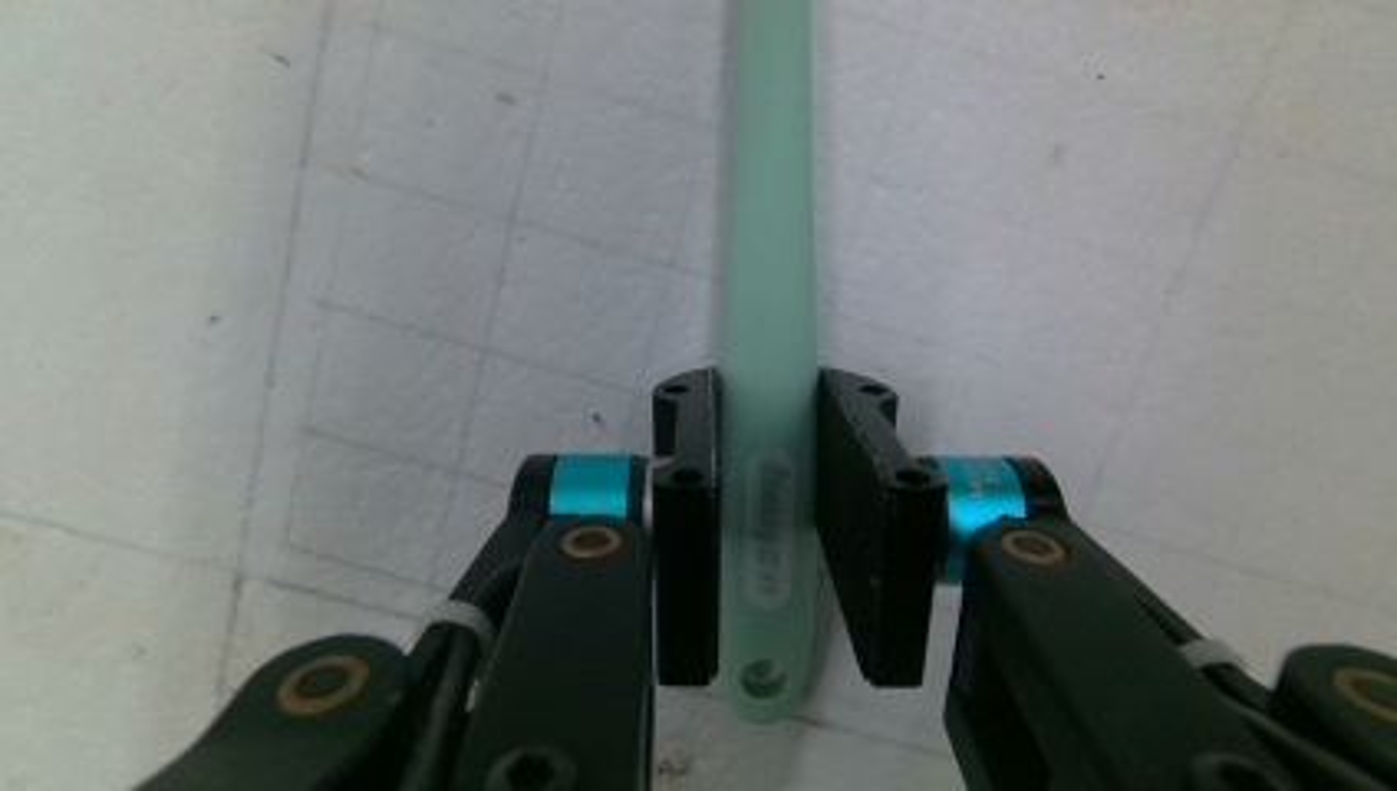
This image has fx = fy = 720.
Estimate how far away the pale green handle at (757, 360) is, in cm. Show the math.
Actual size ≈ 1.2 cm
Edges: (723, 360), (815, 360)
Apparent size = 815 - 723 = 92 px
Distance from the camera = focal length · actual size / apparent size = 720 · 1.2 / 92 = 9.4 cm
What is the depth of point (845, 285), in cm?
10.4
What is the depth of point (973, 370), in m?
0.11
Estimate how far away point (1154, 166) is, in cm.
10.0
